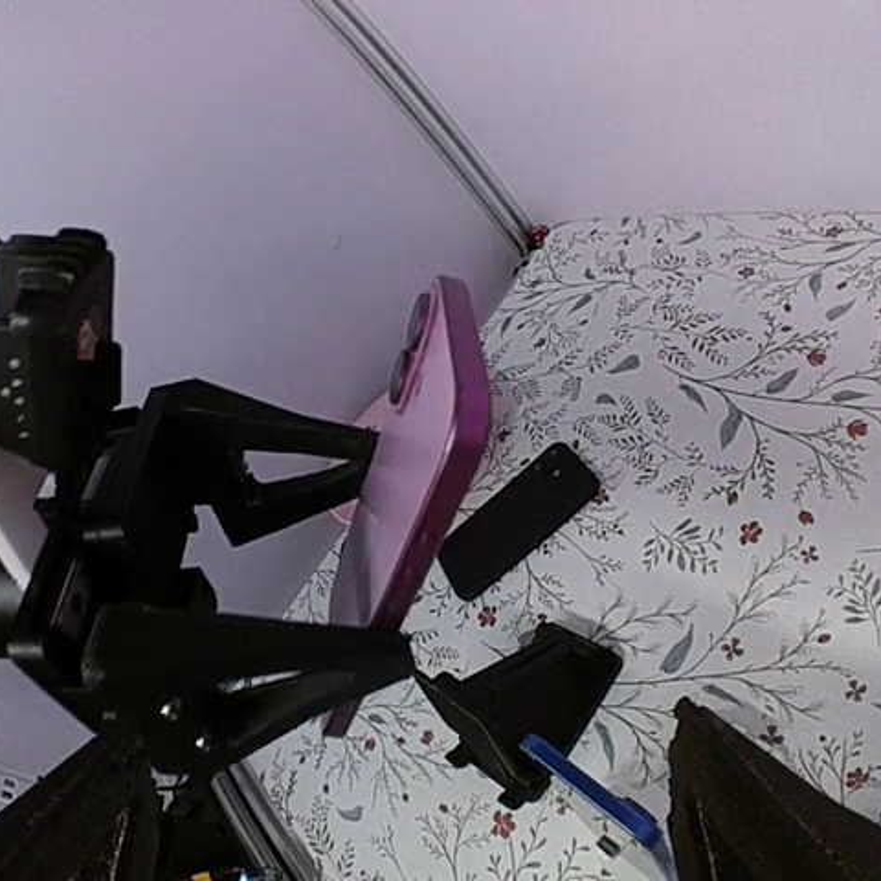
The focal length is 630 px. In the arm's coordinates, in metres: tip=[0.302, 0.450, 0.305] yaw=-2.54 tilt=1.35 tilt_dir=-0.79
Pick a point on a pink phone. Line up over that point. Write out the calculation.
Pink phone: pixel (434, 430)
Spot straight below the gripper: (753, 852)
Error right in the picture ~ 0.016 m, after correcting for the viewing angle (in raw pixels, the point is left of the landing spot)
Error up in the picture ~ 0.059 m
Picture right, in the arm's axes = (cos(yaw), sin(yaw)) = (cos(-2.54), sin(-2.54)) = (-0.824, -0.566)
Picture up, in the arm's axes = (-sin(yaw), cos(yaw)) = (0.566, -0.824)
Move = error right * picture right + error up * picture up = 0.016 * (-0.824, -0.566) + 0.059 * (0.566, -0.824) = (0.020, -0.058) m
Goal = tip + move = (0.302, 0.450) + (0.020, -0.058) = (0.322, 0.392) m
Distance to move = sqrt(0.020**2 + (-0.058)**2) = 0.061 m
Already lined up (within 0.02 m)? 0.061 >= 0.02, so no
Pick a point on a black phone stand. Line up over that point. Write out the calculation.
Black phone stand: pixel (544, 689)
Spot straight below the gripper: (753, 852)
Error right in the picture ~ -0.089 m
Error up in the picture ~ 0.125 m
Picture right, in the arm's axes = (cos(yaw), sin(yaw)) = (cos(-2.54), sin(-2.54)) = (-0.824, -0.566)
Picture up, in the arm's axes = (-sin(yaw), cos(yaw)) = (0.566, -0.824)
Move = error right * picture right + error up * picture up = -0.089 * (-0.824, -0.566) + 0.125 * (0.566, -0.824) = (0.144, -0.053) m
Goal = tip + move = (0.302, 0.450) + (0.144, -0.053) = (0.446, 0.397) m
Distance to move = sqrt(0.144**2 + (-0.053)**2) = 0.153 m
Already lined up (within 0.02 m)? 0.153 >= 0.02, so no
